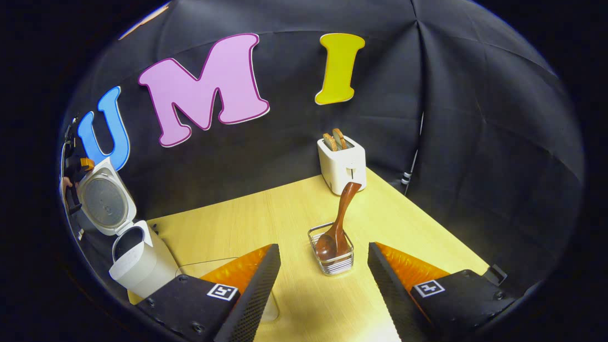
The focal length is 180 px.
the white toaster at <341, 165> distance to camera:
53.1 centimetres
farther item, the pale wood-grain tabletop at <271, 212> vs the glossy brown wooden spoon at <339, 224>:
The pale wood-grain tabletop
the point at <283, 72> camera distance:
43.8 centimetres
the point at <358, 58> distance from viewpoint:
47.9 centimetres
camera range to the point at <342, 75>:
50.9 centimetres
farther target (the point at <243, 122>, the point at <286, 131>):
The point at <286, 131>
depth reading for the point at <225, 196>:
64.0 centimetres
